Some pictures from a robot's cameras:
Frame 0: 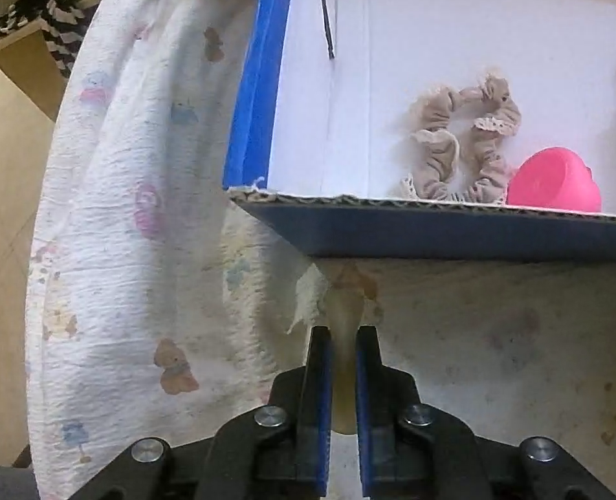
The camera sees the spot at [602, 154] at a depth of 17.0 centimeters.
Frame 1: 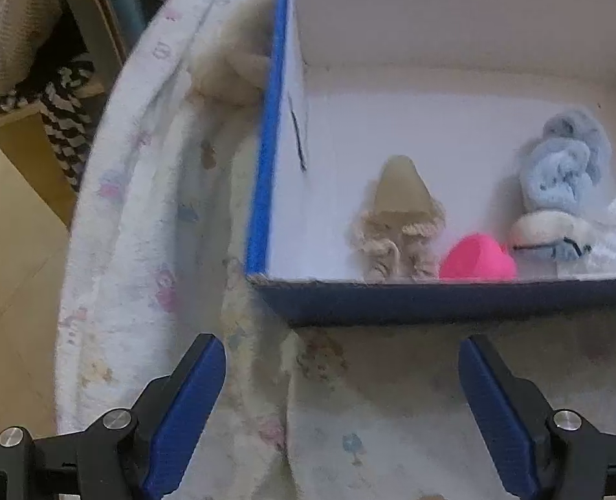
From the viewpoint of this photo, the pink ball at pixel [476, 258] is 21.3 centimeters away.
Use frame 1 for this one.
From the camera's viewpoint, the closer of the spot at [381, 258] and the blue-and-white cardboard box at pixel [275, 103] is the blue-and-white cardboard box at pixel [275, 103].
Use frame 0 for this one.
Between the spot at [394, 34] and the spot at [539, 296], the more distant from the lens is the spot at [394, 34].
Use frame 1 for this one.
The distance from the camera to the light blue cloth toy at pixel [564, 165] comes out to 21.9 centimeters.
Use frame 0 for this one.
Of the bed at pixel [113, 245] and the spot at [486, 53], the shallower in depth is the bed at pixel [113, 245].
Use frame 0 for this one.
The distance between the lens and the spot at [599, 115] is 17.4 centimeters.
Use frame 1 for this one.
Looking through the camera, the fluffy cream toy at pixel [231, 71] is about 31.8 centimeters away.
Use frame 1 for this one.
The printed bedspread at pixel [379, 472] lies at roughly 18.9 centimeters from the camera.
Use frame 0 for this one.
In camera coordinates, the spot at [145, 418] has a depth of 15.3 centimeters.
